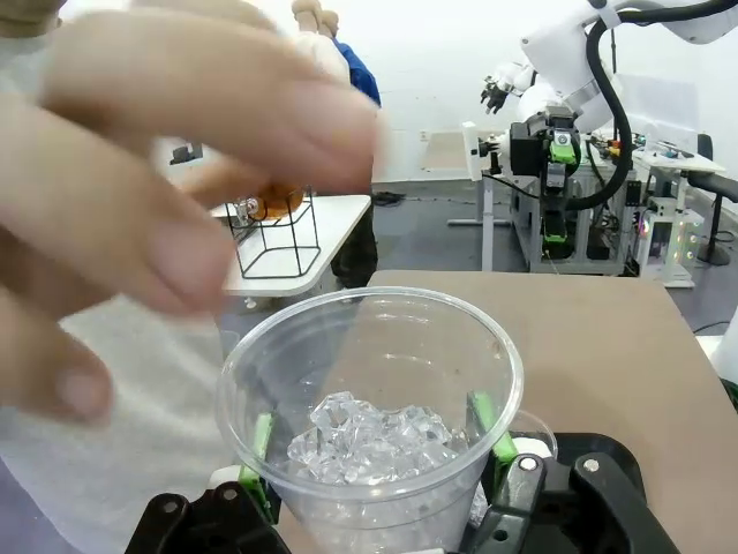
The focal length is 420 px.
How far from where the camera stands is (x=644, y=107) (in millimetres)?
1760

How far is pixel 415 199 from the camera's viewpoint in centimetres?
374.4

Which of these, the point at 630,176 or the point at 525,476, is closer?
the point at 525,476

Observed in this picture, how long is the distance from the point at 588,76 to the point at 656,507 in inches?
21.52

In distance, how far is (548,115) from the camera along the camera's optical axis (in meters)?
0.390

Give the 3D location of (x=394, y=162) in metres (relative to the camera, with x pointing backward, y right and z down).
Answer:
(-3.756, 0.222, -1.130)

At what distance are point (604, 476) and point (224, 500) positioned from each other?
3.98 inches

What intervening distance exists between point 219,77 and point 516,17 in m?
3.763

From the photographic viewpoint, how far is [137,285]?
63 millimetres

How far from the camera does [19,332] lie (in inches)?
2.38

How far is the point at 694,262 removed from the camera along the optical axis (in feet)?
6.990

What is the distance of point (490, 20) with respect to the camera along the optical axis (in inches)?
114.57

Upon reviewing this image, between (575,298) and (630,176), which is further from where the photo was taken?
(630,176)

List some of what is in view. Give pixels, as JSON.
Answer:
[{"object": "cup", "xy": [375, 428]}, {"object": "black wire stand", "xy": [278, 242]}]

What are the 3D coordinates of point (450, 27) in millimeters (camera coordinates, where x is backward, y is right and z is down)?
(-3009, 665, -2157)

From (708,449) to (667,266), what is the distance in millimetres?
2279

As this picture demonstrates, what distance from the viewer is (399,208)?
3590mm

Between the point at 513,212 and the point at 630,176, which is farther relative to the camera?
the point at 513,212
